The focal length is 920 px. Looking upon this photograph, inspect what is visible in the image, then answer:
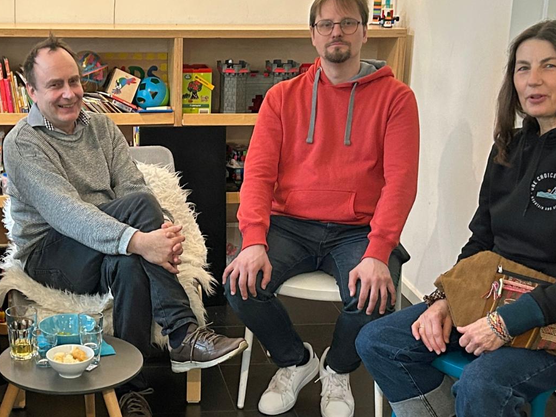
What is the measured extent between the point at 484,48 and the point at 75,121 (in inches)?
60.6

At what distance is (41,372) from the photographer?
2.31 meters

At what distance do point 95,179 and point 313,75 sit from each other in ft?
2.67

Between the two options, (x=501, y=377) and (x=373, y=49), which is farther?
(x=373, y=49)

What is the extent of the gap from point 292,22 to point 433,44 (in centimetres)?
85

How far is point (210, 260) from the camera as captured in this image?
14.1 ft

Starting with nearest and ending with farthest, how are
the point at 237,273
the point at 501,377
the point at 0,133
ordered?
1. the point at 501,377
2. the point at 237,273
3. the point at 0,133

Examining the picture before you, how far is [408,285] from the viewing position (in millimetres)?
4320

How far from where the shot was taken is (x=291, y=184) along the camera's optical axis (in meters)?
3.13

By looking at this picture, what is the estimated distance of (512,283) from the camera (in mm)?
2309

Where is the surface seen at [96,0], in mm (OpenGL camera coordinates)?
(-875, 999, -4433)

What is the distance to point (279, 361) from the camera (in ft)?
9.96

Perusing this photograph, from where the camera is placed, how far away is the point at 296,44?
4681 millimetres

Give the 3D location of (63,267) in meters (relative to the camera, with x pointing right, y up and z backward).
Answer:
(-0.70, -0.19, -2.94)

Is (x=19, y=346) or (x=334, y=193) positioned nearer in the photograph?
(x=19, y=346)

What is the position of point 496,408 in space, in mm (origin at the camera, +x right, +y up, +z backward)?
(496, -458, -2134)

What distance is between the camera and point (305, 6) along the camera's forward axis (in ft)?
15.2

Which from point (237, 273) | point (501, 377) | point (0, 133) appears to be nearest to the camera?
point (501, 377)

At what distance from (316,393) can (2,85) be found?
208cm

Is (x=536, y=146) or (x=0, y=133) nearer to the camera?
(x=536, y=146)

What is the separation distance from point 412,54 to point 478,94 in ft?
2.90

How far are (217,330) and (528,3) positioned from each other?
5.47ft

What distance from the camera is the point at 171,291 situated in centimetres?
285
